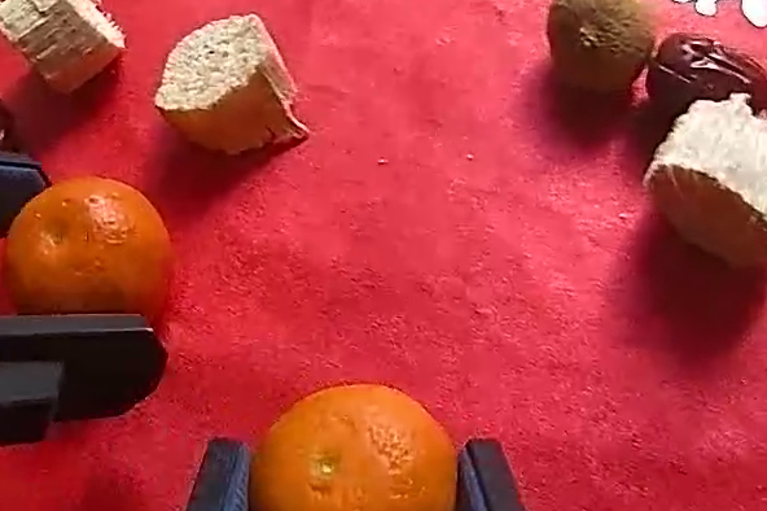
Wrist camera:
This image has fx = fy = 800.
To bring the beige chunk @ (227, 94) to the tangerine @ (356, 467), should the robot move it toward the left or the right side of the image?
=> right
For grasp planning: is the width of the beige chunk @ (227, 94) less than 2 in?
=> yes
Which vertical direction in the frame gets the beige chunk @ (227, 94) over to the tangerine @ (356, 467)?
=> down
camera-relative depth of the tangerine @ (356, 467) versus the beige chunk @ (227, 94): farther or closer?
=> closer
